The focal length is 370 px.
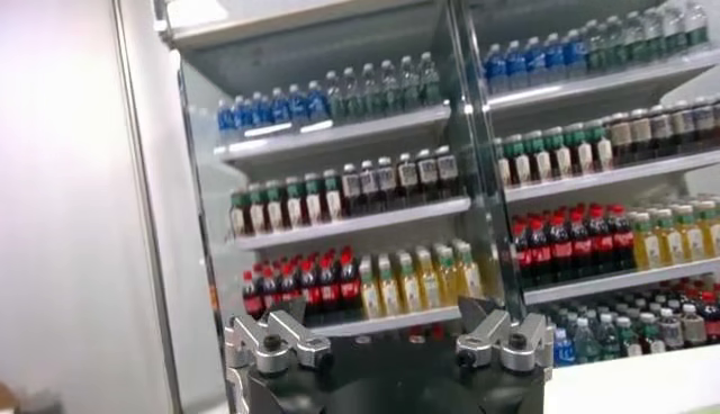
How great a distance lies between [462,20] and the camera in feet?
4.165

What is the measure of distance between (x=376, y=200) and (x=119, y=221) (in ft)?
4.790

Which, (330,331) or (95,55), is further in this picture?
(95,55)

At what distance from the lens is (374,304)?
130.0 centimetres

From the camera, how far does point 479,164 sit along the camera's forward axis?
1.208 m

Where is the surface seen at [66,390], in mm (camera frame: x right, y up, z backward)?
(-1563, -949, -1928)

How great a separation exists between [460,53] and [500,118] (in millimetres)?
393

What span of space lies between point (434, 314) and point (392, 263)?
23.9 cm

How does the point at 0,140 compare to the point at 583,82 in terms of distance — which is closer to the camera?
the point at 583,82

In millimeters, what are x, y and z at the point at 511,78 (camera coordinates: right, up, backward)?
(556, 497, -1384)

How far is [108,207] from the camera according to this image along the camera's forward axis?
6.351 ft

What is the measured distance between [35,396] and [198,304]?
38.33 inches

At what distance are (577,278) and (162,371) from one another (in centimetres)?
202.5

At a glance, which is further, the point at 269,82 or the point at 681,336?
the point at 269,82

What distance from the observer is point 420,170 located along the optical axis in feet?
4.400

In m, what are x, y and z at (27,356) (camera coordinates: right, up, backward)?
(-1.760, -0.761, -1.919)

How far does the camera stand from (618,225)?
50.68 inches

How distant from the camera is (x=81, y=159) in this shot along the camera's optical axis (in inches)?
76.06

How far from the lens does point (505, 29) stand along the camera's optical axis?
57.20 inches

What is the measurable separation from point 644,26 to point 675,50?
14.2 centimetres

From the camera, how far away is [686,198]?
146.5 centimetres
